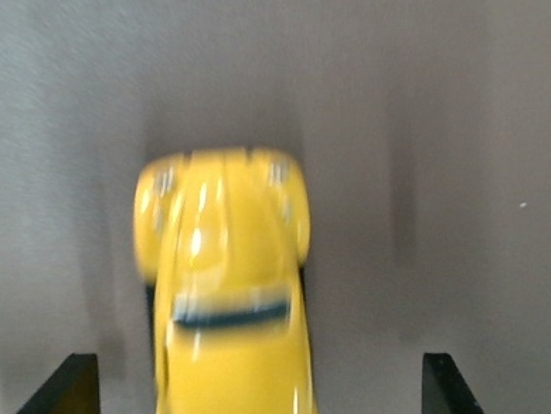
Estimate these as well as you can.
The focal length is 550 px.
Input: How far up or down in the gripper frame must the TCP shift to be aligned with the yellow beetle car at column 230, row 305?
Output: Approximately 3.0 centimeters up.
